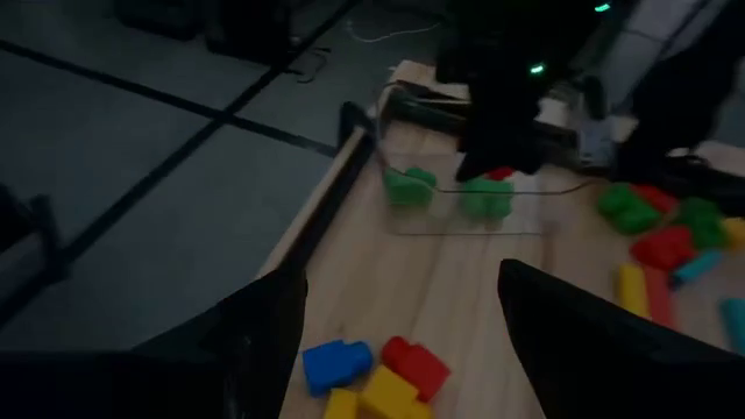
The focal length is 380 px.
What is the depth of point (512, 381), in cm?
34.8
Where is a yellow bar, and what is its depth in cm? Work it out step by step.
Position in the image: (632, 289)
Edges: (617, 293), (645, 289)
Size in the image = sqrt((645 - 617)**2 + (293 - 289)**2) = 28 px
Actual size ~ 2.9 cm
Depth = focal length * actual size / size in the image = 380 * 2.9 / 28 = 39.4 cm
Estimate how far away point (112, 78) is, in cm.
201.6
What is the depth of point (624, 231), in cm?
47.4
